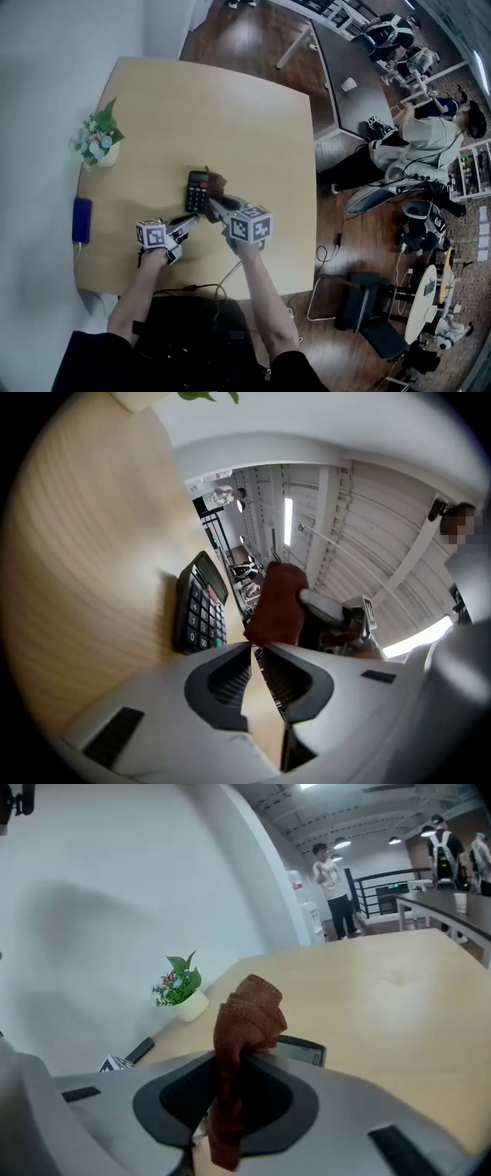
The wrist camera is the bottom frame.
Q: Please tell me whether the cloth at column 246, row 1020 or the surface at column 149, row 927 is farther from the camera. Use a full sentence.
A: Of the cloth at column 246, row 1020 and the surface at column 149, row 927, the more remote from the camera is the surface at column 149, row 927.
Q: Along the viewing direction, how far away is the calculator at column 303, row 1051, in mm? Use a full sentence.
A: Seen from the camera, the calculator at column 303, row 1051 lies at a depth of 188 mm.
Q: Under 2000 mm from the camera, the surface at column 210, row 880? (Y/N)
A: Y.
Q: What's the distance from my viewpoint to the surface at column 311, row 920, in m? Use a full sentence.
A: The depth of the surface at column 311, row 920 is 1.690 m.
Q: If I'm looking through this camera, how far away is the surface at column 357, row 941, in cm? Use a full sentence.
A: From the viewpoint of this photo, the surface at column 357, row 941 is 47.3 cm away.
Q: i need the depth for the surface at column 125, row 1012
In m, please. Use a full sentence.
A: The surface at column 125, row 1012 sits 0.382 m from the camera.
